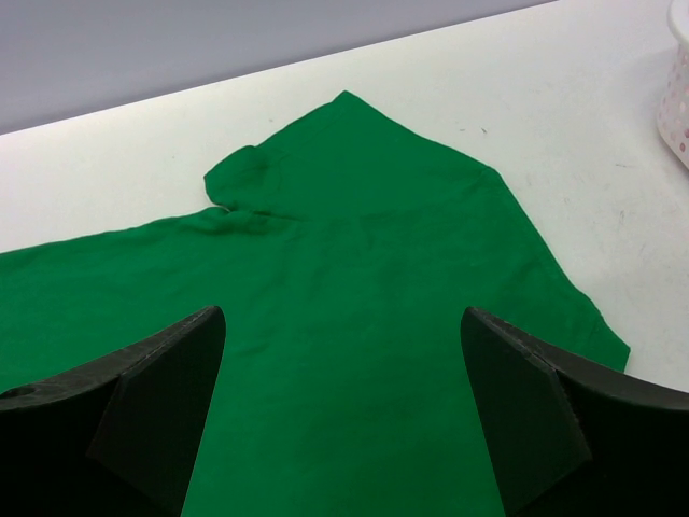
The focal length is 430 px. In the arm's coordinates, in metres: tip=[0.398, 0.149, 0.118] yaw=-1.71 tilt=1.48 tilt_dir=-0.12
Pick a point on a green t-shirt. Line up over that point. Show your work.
Green t-shirt: at (348, 245)
Where the gripper would land: (374, 402)
Gap right in the picture ≈ -0.015 m
Gap up in the picture ≈ 0.112 m
Picture right, in the arm's axes = (cos(yaw), sin(yaw)) = (cos(-1.71), sin(-1.71)) = (-0.139, -0.990)
Picture up, in the arm's axes = (-sin(yaw), cos(yaw)) = (0.990, -0.139)
Move = gap right * picture right + gap up * picture up = -0.015 * (-0.139, -0.990) + 0.112 * (0.990, -0.139) = (0.113, -0.001) m
New position = tip + move = (0.398, 0.149) + (0.113, -0.001) = (0.511, 0.148) m
Distance to move = sqrt(0.113^2 + (-0.001)^2) = 0.113 m
Lined up before the move (within 0.02 m)? 0.113 >= 0.02, so no
